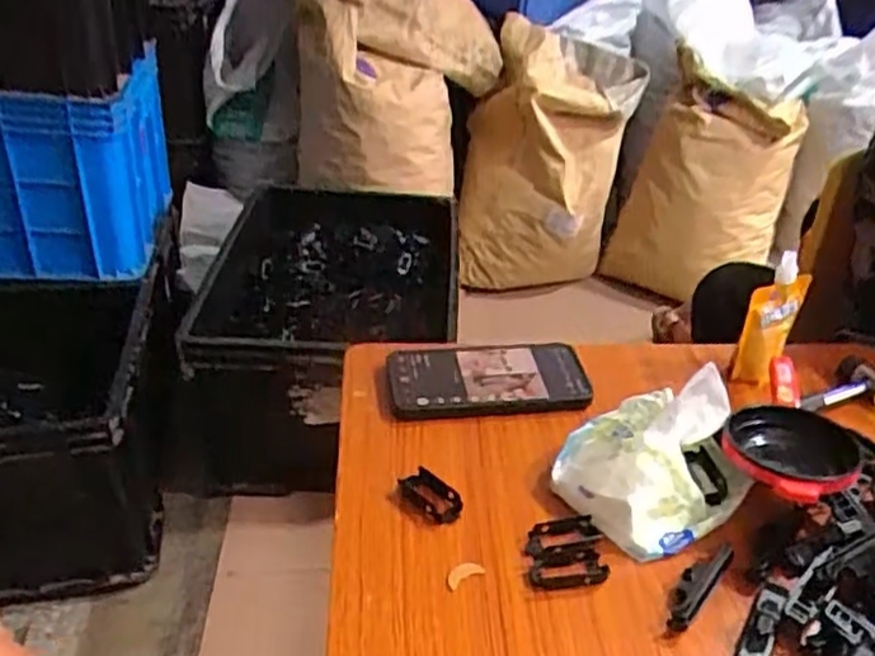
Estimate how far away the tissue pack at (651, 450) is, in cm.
55.4
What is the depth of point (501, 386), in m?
0.656
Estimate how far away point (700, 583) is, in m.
0.497
